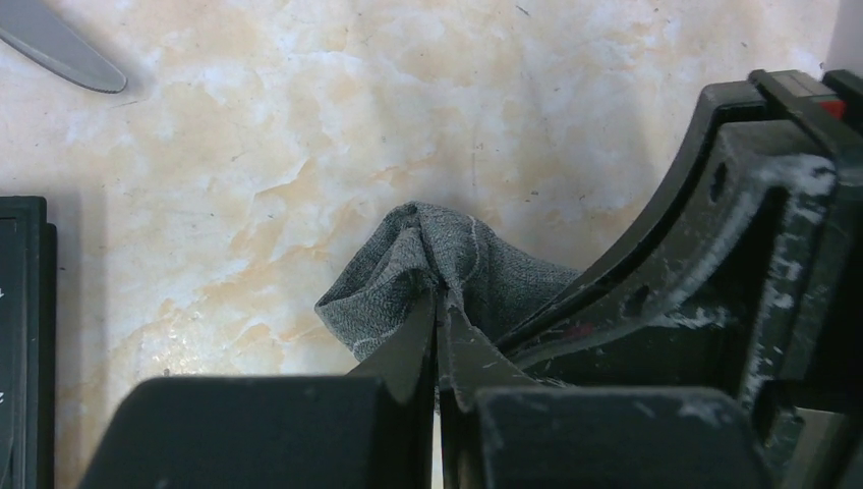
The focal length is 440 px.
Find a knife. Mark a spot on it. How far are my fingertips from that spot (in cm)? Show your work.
Where the fingertips would meet: pixel (438, 301), depth ≈ 14.9 cm
Knife: pixel (34, 31), depth ≈ 16.4 cm
Ahead = object depth - fingertip depth = 16.4 - 14.9 = 1.5 cm
Right of the fingertips ≈ -15.2 cm
Down from the fingertips ≈ -10.0 cm
Total distance = √(ahead² + right² + down²) = √(1.5² + (-15.2)² + (-10.0)²) = 18.3 cm
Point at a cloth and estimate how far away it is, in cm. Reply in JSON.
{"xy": [433, 249], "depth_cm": 15.1}
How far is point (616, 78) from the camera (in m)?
0.205
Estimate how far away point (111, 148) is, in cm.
17.6
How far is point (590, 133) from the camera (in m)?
0.202
